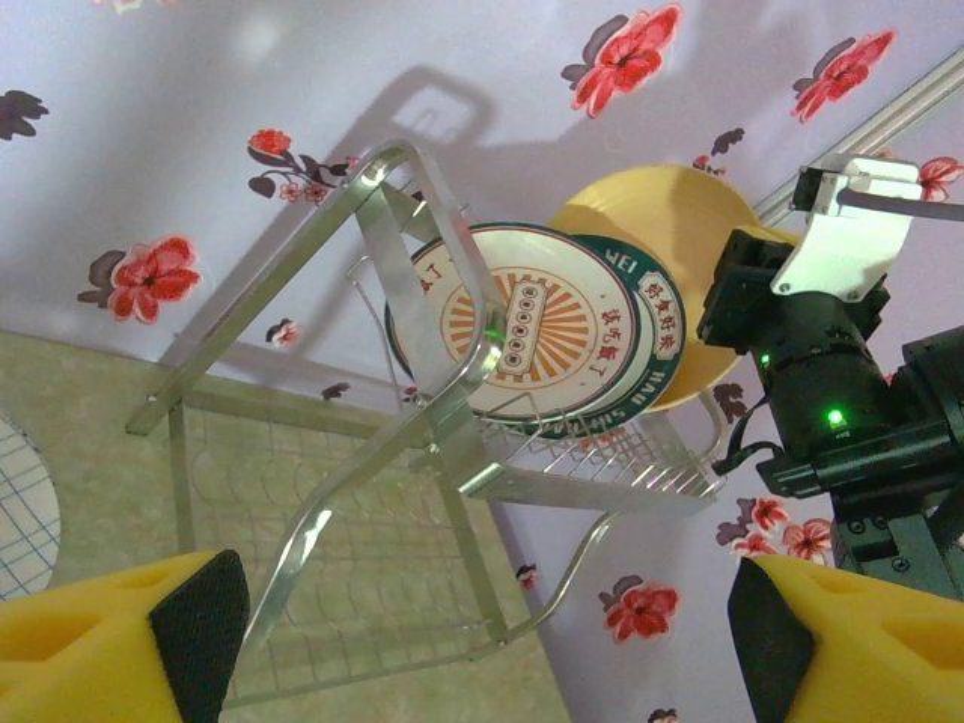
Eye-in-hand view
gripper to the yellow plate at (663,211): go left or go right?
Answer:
right
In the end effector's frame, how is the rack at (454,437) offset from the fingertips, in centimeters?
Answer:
left by 2.1; down by 12.6; forward by 19.9
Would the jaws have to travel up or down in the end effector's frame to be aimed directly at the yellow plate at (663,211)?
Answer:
down
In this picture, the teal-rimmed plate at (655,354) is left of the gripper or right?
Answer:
right
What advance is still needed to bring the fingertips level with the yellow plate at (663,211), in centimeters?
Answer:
41.0
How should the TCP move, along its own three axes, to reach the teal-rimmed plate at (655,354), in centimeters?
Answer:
right by 12.4; down by 14.1; forward by 32.6
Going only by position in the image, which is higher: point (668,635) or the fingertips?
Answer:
the fingertips
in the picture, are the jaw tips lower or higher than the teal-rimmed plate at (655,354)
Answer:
lower
